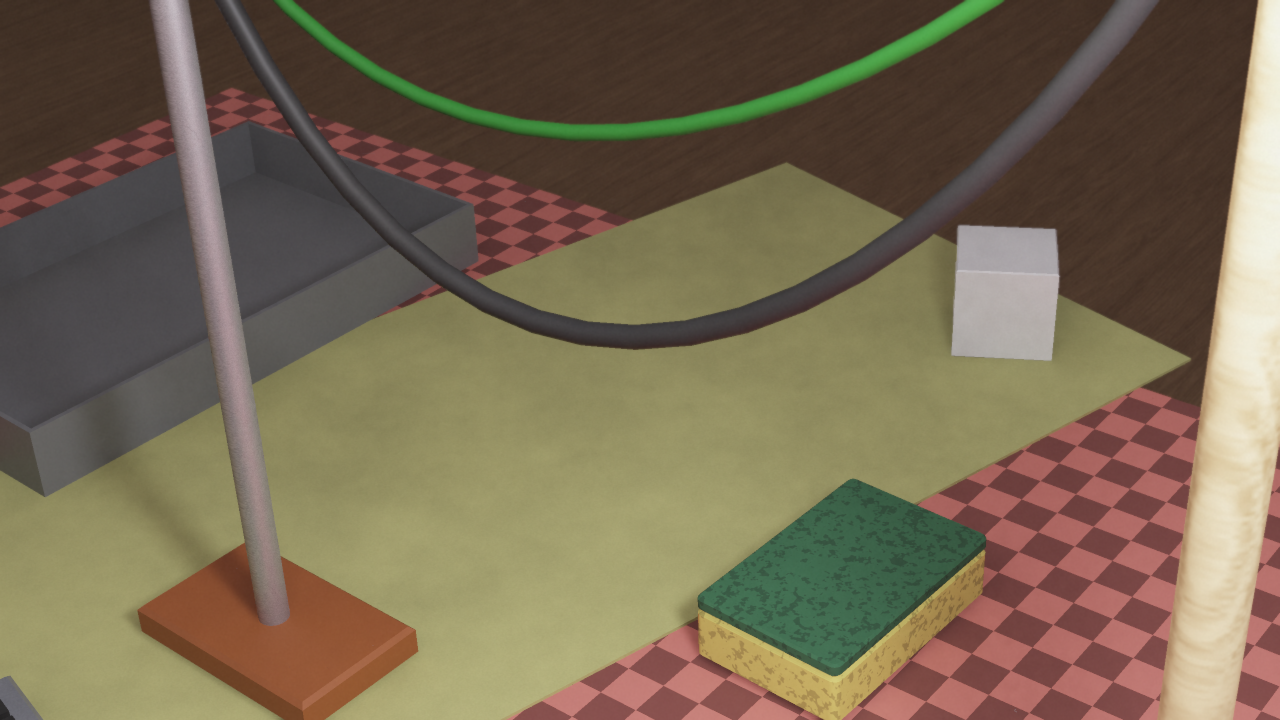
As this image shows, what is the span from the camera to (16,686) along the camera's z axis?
721mm

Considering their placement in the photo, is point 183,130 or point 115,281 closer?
point 183,130

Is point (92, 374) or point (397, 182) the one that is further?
point (397, 182)

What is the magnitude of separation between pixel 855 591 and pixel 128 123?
7.861 feet

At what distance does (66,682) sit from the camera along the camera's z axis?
74.1 centimetres

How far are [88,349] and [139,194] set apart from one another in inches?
5.64

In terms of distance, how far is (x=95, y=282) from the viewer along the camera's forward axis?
40.12 inches

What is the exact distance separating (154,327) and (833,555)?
41.0cm

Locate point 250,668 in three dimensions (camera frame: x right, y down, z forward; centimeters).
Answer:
(-14.9, 11.8, 72.2)

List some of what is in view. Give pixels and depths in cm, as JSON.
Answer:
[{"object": "block", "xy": [1005, 293], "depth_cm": 90.5}, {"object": "tray", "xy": [141, 299], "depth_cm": 100.1}]

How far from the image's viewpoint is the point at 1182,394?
2148mm

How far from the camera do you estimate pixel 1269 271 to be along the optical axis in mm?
390

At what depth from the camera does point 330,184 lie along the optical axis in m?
1.087

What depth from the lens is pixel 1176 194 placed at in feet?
8.463

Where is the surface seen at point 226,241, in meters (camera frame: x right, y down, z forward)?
(-0.145, -0.041, 0.661)

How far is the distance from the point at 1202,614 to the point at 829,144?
2353 mm

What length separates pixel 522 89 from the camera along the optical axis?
2.972 metres
